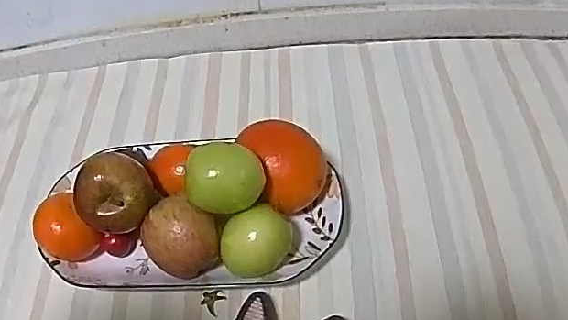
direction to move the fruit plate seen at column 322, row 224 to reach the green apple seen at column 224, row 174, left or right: left
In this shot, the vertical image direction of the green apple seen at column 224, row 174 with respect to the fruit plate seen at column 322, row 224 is up.
